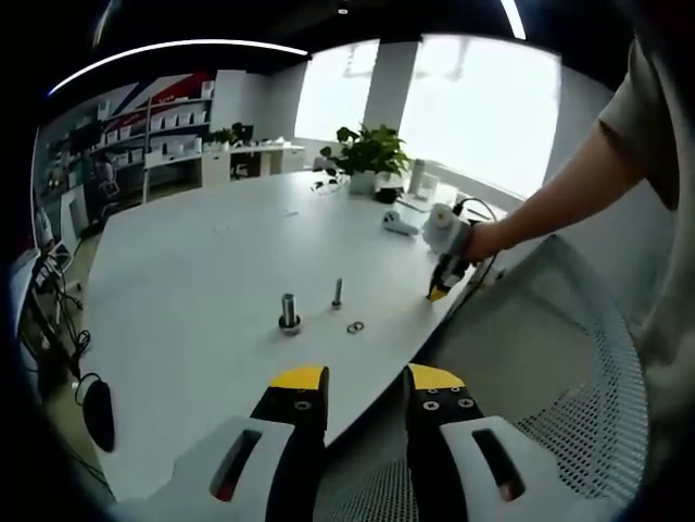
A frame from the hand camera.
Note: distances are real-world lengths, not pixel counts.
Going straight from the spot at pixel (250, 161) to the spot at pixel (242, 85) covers 8.1 ft.
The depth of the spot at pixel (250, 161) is 10.3 ft.
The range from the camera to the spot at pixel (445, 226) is 1.1 ft.
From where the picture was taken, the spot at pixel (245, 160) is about 10.3 ft away.
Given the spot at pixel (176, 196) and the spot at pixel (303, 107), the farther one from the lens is the spot at pixel (303, 107).
